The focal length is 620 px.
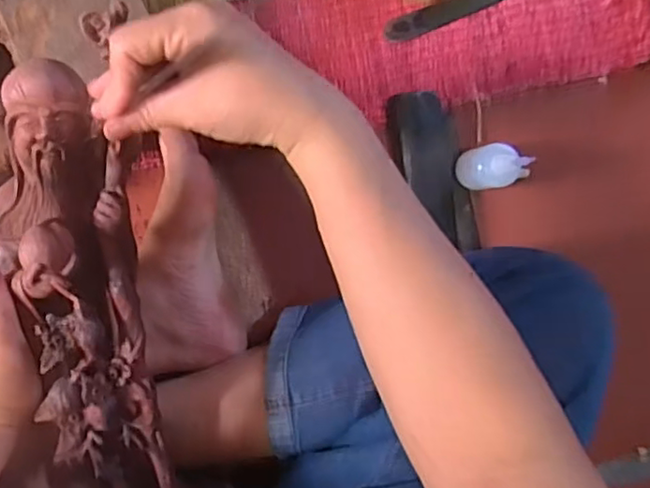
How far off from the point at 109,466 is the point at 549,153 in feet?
1.50

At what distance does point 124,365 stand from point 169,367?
0.12m

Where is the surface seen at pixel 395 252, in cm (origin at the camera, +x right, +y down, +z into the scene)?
(3.3, 0.3, 32.8)

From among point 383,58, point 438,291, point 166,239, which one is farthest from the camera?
point 383,58

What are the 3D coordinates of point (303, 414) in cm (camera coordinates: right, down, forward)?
(-1.9, 11.9, 45.3)

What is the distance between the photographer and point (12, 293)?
33.6 centimetres

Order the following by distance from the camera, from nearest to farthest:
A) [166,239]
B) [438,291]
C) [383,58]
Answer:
[438,291], [166,239], [383,58]

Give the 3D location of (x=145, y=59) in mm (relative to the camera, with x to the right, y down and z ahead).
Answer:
(-91, -93, 298)

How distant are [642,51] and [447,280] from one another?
385mm

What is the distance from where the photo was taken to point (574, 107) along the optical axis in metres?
0.60

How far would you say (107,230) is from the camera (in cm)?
36.0

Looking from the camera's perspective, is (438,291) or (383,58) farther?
(383,58)

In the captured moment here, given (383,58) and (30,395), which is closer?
(30,395)

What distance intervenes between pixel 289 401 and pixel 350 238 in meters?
0.17

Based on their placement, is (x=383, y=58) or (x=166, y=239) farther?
(x=383, y=58)

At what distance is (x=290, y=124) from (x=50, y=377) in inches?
8.12

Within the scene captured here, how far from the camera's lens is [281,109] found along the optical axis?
0.31 m

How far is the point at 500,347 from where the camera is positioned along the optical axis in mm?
331

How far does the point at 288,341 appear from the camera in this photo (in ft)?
1.54

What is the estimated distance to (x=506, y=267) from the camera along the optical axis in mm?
448

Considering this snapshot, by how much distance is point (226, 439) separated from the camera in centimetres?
46.1

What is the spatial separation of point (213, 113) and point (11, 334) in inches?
6.73

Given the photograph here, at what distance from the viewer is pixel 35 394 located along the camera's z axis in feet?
1.14
